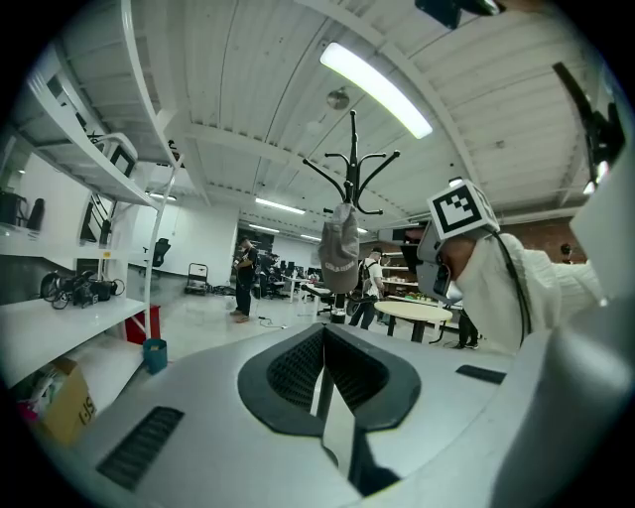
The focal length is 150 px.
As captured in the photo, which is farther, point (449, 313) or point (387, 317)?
point (387, 317)

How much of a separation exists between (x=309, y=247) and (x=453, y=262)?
207.83 inches

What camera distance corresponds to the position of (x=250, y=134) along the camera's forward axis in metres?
1.718

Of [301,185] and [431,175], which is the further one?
[301,185]

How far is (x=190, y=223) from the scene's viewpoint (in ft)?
11.977

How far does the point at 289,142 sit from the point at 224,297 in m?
3.979

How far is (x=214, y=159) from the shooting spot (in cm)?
223.7

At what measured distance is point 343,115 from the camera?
1349 millimetres

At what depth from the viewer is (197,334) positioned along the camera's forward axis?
1.634m

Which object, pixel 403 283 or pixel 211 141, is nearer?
pixel 211 141

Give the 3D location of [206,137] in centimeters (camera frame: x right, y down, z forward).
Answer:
(-158.4, -164.2, 150.3)

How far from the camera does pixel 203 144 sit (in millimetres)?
1817

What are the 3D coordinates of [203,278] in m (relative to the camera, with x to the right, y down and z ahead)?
(-3.121, 0.687, 3.461)

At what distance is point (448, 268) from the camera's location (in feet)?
0.574

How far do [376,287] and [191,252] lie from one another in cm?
506.0

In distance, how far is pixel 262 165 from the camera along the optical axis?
246.0 centimetres

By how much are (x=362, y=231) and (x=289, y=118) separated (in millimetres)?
3431

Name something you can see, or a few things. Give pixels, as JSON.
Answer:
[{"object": "cap", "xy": [339, 248]}]
